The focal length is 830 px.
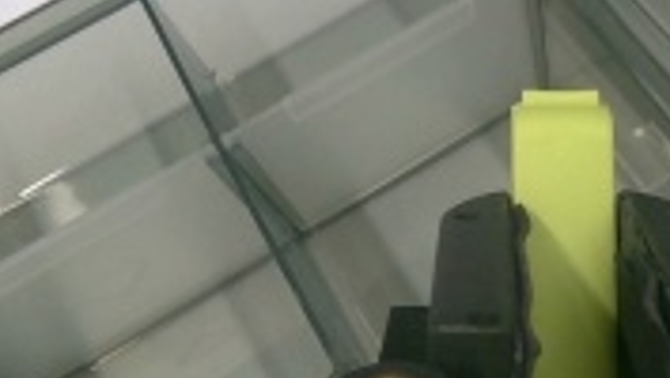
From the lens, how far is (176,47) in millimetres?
165

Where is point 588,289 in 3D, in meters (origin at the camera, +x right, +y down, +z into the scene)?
(0.027, 0.011, 0.084)

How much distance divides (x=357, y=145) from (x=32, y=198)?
0.278ft

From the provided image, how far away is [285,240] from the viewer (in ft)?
0.523

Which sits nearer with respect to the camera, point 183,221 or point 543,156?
point 543,156

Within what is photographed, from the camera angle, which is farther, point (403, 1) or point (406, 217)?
point (403, 1)

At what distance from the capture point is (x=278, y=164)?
0.506 feet

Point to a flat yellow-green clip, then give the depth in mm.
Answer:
[565, 326], 84 mm

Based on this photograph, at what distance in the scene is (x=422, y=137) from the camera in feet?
0.558

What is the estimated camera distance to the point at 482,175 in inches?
6.87

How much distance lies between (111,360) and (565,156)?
0.409 ft

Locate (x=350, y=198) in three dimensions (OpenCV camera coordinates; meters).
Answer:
(0.004, 0.002, 0.176)

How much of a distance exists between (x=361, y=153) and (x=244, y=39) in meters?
0.047

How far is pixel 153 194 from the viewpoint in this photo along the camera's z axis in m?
0.147

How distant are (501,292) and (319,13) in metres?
0.133

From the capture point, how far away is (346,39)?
0.199m

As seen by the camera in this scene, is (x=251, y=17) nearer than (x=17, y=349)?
No

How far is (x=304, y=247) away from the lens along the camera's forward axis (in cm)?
17.3
